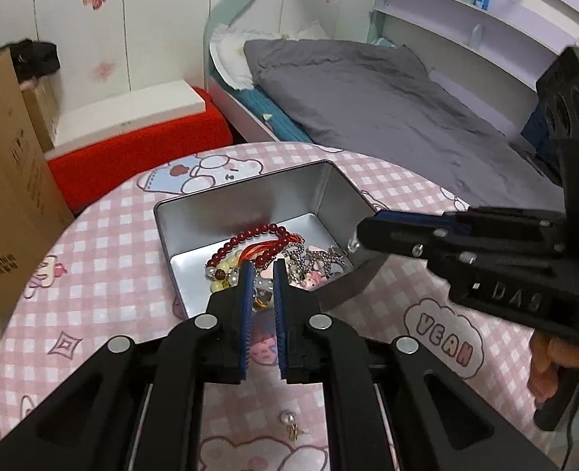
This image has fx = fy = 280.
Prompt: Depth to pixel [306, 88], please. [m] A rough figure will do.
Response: It's about 0.90 m away.

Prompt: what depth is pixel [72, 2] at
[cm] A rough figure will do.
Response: 54 cm.

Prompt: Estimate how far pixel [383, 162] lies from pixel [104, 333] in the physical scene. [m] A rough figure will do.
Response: Roughly 0.36 m in a straight line.

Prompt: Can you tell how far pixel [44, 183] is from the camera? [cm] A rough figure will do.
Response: I'd say 62 cm.

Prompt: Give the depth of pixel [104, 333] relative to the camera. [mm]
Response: It's 167 mm away.

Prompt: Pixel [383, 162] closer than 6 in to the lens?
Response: no

